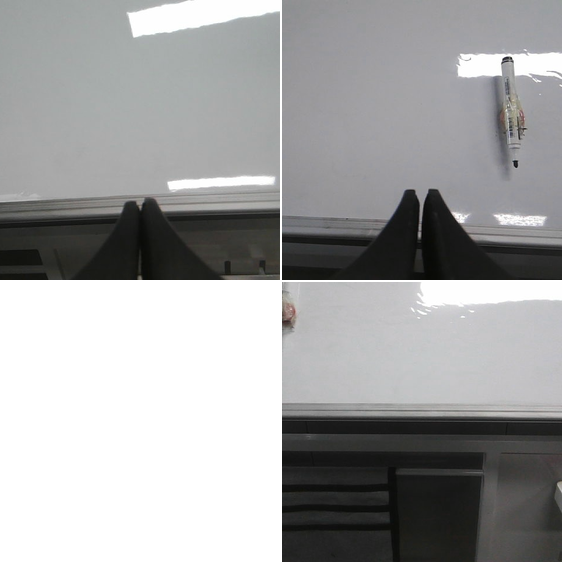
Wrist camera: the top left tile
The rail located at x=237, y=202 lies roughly 18.9 centimeters from the fingertips.
